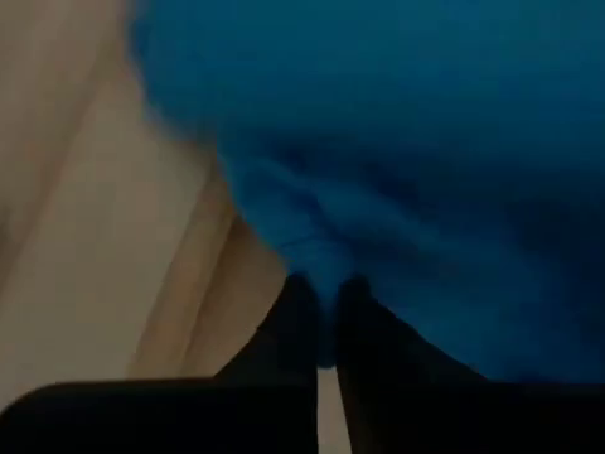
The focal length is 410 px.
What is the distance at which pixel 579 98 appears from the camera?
12.2 cm

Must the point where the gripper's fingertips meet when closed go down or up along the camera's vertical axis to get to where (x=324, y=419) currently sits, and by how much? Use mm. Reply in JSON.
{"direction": "down", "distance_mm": 42}

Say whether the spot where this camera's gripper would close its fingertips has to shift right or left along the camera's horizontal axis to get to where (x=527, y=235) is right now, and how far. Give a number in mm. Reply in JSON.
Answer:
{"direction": "right", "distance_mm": 61}

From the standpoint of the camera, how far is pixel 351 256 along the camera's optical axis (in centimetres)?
11.8

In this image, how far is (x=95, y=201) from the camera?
12.4 cm

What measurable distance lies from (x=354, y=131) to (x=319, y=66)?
0.022 meters

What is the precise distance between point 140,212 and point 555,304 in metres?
0.134

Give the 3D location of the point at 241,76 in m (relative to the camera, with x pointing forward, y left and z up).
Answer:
(0.121, 0.018, 0.045)

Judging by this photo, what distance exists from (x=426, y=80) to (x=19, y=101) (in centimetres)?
12.3

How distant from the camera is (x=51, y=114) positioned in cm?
12.3

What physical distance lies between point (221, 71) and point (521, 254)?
109 millimetres

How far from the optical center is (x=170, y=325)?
0.415 feet

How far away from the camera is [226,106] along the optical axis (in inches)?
4.80

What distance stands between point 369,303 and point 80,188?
3.71 inches

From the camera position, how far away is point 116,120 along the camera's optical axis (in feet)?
0.410

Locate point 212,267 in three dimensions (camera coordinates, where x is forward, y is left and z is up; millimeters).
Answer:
(128, 28, -13)

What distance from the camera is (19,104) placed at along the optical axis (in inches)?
4.82

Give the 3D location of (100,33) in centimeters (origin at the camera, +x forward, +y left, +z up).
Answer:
(12.5, 6.2, 5.9)

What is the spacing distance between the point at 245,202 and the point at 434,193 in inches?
2.28

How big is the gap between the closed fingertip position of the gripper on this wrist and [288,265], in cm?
1.7

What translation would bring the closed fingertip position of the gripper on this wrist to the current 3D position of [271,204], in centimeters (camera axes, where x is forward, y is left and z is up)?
(1.0, 1.9, 2.7)

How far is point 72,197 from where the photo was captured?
124 millimetres
